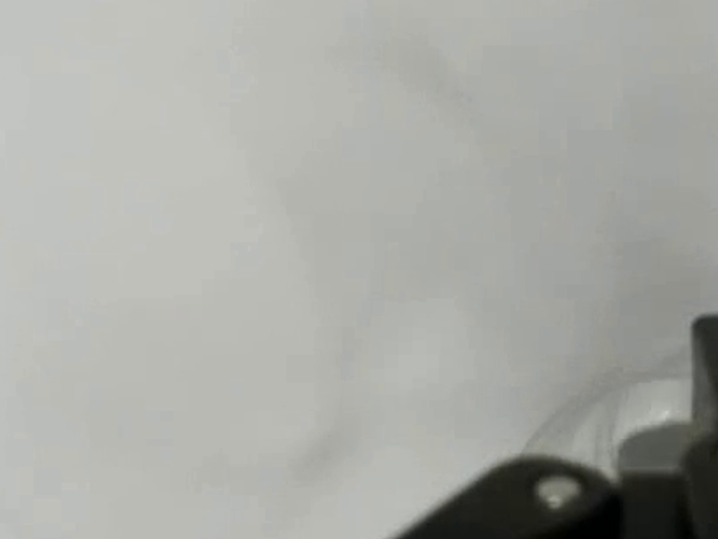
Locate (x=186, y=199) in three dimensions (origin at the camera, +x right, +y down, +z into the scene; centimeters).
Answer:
(-5.5, -2.3, 43.7)

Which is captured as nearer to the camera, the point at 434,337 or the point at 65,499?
the point at 434,337

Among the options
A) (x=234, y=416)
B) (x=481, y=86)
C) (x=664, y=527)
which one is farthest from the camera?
(x=234, y=416)

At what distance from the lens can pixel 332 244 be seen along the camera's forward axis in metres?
0.424

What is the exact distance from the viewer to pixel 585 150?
0.394 metres

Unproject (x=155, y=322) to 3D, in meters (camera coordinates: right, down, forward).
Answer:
(-0.066, 0.017, 0.447)

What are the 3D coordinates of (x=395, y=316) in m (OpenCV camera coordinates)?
(0.013, 0.015, 0.421)

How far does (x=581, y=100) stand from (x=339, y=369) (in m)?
0.119

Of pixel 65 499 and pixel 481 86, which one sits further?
pixel 65 499

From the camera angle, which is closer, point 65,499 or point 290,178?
point 290,178

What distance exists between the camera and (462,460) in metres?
0.421

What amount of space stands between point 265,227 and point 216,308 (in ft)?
0.107

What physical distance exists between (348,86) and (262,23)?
34mm

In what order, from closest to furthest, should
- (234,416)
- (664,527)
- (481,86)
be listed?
1. (664,527)
2. (481,86)
3. (234,416)

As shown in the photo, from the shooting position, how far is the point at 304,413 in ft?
1.428

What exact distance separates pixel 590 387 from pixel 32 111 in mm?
206

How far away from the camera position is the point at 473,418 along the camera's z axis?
1.371ft

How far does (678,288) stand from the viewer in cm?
39.1

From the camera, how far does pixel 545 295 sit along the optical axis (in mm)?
405

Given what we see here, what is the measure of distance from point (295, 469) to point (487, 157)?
123 millimetres

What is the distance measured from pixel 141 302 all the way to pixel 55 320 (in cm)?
3.2

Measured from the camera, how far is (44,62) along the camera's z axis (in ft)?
1.463

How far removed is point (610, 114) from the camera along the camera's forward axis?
39.0 cm
